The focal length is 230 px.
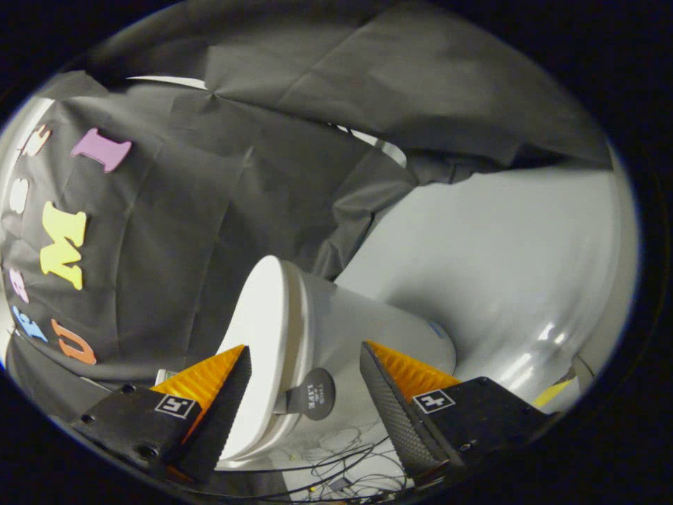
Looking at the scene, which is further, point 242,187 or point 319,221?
point 319,221

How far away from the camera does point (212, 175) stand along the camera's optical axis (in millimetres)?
717

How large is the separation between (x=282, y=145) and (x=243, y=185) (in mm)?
232

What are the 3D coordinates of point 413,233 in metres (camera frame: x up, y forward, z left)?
(0.063, 0.649, -0.232)

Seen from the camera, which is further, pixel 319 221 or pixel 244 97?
pixel 319 221

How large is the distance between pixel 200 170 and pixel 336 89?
0.607 meters

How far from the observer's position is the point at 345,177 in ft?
2.840

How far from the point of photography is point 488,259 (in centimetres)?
38.9

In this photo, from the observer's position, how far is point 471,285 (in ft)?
1.345

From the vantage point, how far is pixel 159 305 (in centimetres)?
72.6

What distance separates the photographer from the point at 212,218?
0.770 metres

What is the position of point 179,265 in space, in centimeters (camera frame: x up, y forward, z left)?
(-5.9, 74.5, 62.1)

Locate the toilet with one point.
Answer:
[384,330]

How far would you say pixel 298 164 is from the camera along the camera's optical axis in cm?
80.2

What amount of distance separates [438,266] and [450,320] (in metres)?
0.157

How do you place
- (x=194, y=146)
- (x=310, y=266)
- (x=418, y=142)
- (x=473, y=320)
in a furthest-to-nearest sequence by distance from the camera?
(x=310, y=266) > (x=194, y=146) > (x=418, y=142) > (x=473, y=320)

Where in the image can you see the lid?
(265,337)

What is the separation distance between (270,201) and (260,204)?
0.142ft

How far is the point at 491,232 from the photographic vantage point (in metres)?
0.399
